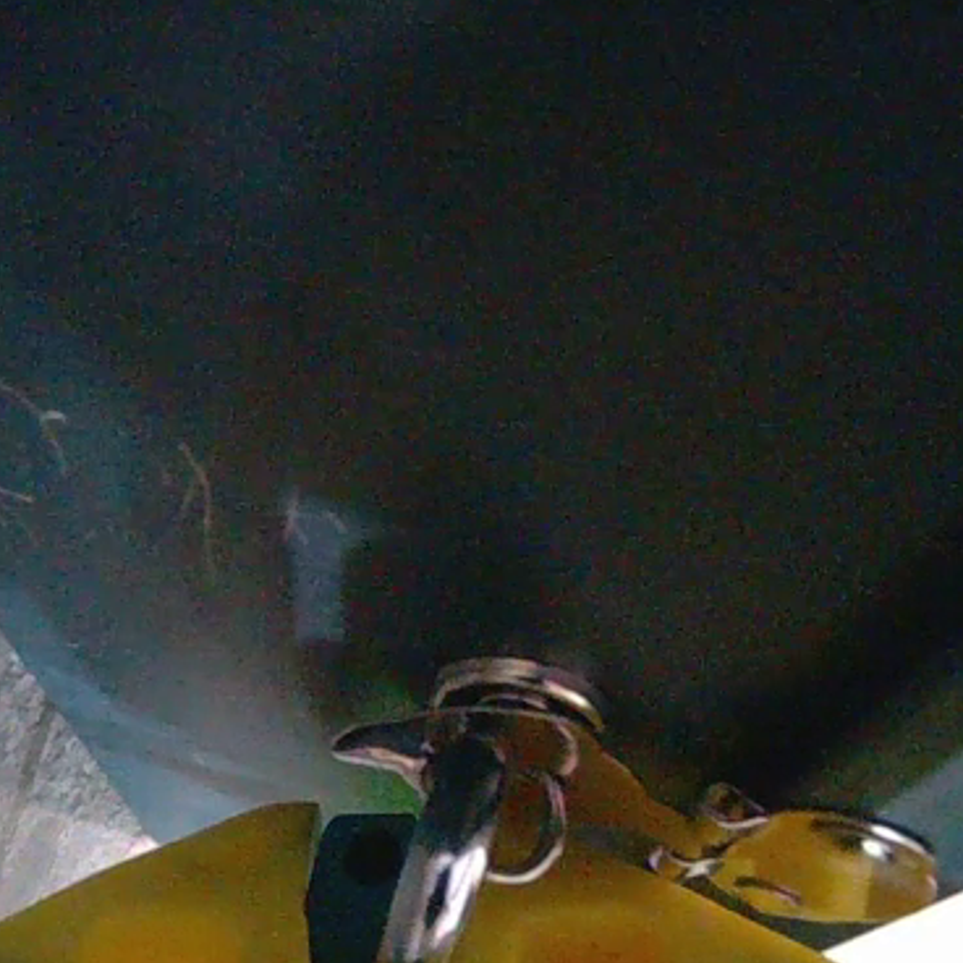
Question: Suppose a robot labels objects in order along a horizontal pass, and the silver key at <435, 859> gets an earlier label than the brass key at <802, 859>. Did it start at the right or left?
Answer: left

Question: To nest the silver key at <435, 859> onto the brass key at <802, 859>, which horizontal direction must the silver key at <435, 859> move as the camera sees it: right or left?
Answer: right

